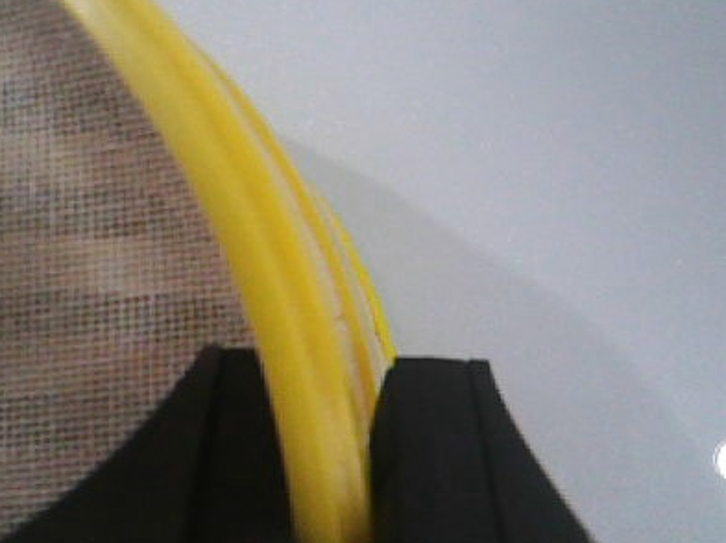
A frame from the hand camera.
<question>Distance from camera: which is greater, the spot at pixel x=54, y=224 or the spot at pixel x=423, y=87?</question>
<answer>spot at pixel x=423, y=87</answer>
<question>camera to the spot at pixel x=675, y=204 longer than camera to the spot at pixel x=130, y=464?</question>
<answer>yes</answer>
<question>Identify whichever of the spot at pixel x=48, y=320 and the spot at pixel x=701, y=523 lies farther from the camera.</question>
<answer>spot at pixel x=701, y=523</answer>
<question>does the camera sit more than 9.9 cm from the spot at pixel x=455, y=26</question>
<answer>yes</answer>
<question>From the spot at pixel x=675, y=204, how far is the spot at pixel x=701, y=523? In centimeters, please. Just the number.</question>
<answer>7.6</answer>
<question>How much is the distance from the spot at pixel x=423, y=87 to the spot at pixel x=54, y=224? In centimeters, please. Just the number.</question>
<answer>11.5</answer>
